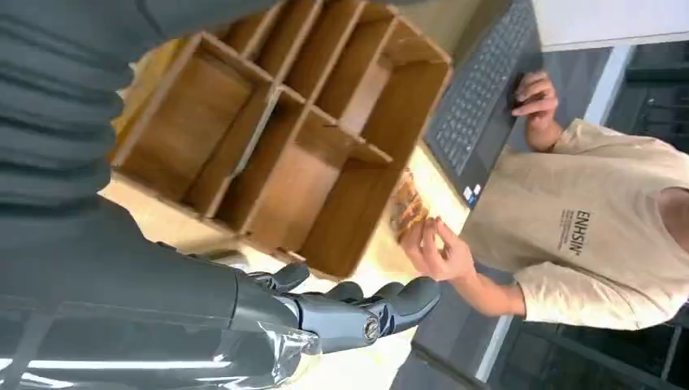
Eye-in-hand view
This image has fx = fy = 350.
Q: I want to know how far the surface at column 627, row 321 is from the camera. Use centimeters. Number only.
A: 68.4
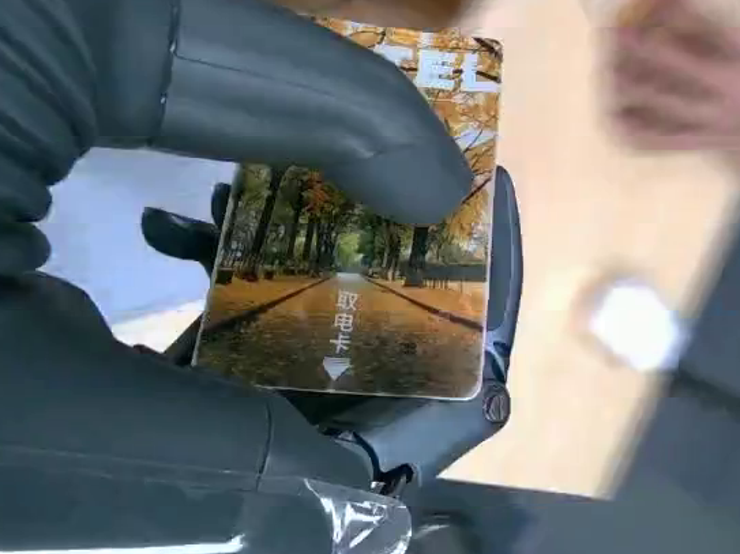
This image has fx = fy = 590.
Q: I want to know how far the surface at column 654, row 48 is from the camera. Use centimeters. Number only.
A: 40.3
